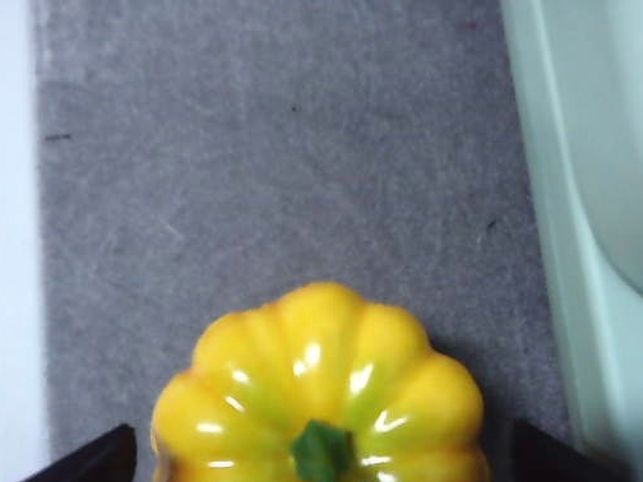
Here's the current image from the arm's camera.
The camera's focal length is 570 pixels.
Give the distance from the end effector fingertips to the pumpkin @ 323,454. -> 0.010 m
